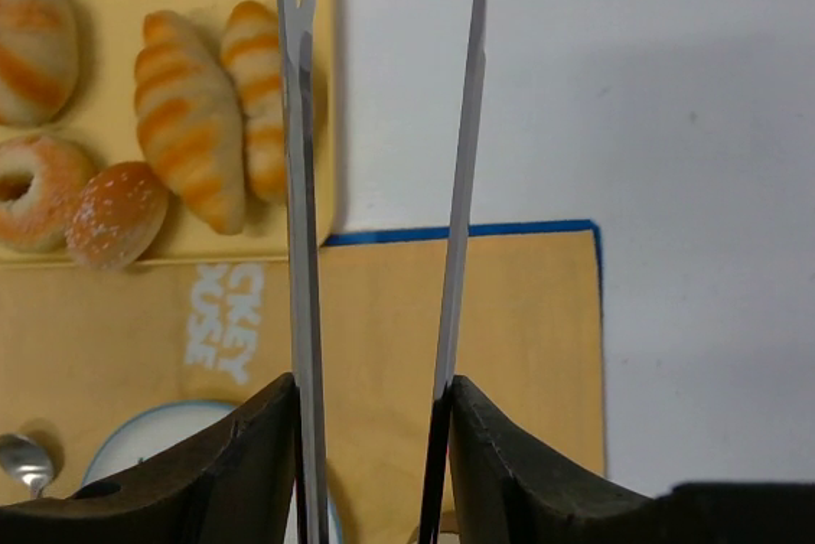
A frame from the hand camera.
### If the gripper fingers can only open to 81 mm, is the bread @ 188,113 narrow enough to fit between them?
yes

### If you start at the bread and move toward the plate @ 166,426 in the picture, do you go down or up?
down

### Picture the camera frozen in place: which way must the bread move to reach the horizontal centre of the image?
right

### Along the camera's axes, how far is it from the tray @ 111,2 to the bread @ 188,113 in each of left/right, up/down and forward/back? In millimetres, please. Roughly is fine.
85 mm to the right, then 109 mm down, then 76 mm back

